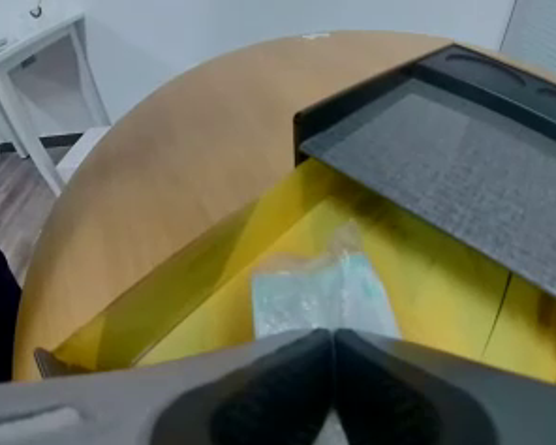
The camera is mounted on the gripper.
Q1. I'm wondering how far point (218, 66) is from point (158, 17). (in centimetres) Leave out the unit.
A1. 78.2

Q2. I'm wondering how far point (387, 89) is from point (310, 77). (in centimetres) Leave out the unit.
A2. 19.5

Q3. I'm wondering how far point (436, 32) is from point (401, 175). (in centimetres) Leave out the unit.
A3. 123.5

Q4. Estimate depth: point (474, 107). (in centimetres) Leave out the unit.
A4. 17.5

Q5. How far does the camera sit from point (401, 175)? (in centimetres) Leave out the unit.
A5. 14.1

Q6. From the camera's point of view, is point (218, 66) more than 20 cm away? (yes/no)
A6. Yes.

